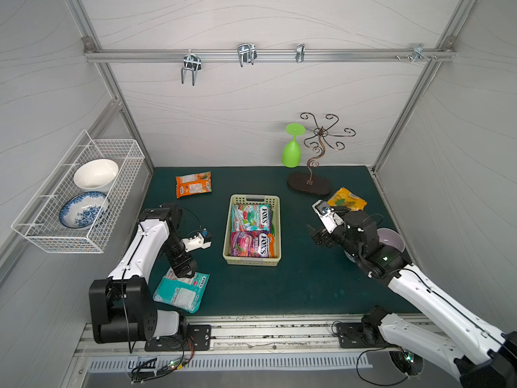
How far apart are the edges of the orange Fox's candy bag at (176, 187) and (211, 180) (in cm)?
17.4
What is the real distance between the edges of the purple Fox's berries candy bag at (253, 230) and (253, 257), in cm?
10.8
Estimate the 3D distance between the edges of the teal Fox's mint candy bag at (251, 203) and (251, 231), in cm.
12.0
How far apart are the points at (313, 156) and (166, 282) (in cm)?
76.0
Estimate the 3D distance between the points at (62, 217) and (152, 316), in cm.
38.4
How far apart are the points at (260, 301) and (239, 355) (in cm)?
17.5
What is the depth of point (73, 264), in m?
0.724
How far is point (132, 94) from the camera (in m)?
0.950
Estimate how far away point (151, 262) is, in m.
0.511
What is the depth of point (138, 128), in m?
1.080
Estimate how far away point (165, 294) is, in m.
0.815
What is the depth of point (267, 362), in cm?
71.2
